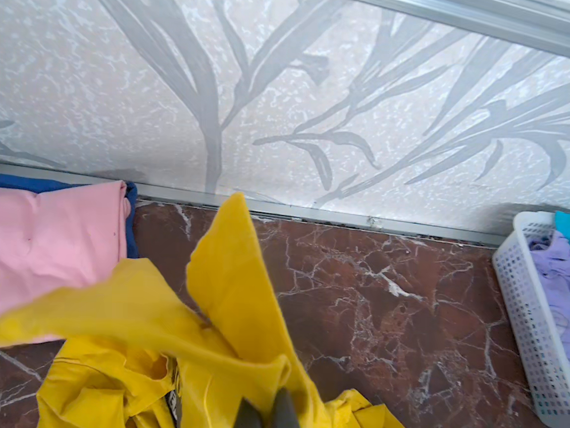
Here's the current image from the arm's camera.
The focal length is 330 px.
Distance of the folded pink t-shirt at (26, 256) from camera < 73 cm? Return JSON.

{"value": true}

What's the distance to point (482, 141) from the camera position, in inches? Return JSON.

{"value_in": 20.2}

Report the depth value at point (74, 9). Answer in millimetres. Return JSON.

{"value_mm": 335}

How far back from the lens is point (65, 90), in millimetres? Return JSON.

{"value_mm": 420}

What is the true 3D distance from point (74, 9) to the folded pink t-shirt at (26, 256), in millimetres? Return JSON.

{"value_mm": 300}

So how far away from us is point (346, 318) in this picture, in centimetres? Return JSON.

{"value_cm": 55.2}

